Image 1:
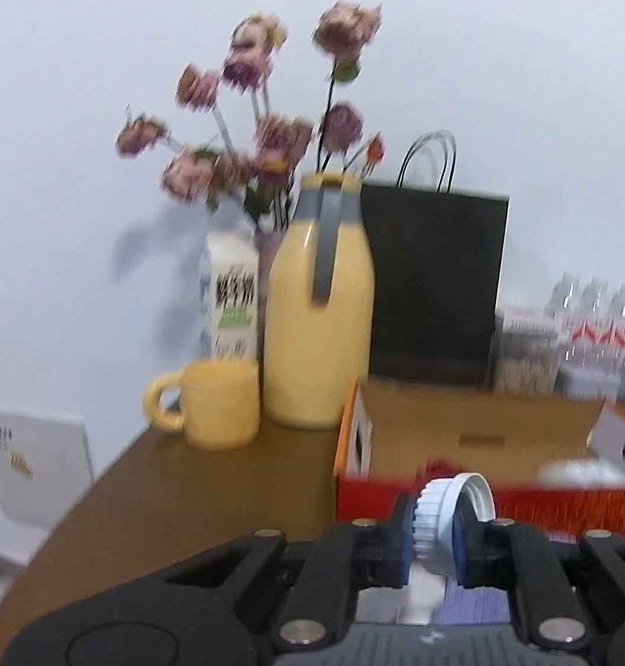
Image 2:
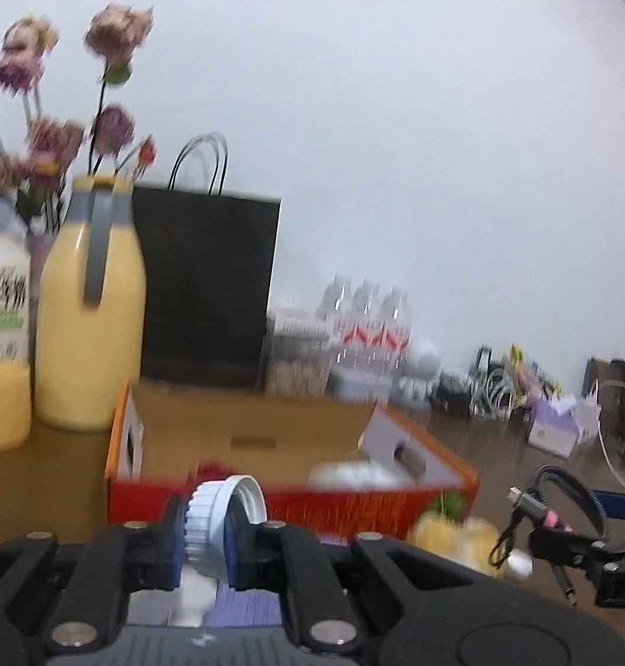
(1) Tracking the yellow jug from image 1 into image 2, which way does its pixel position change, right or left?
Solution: left
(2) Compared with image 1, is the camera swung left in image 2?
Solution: no
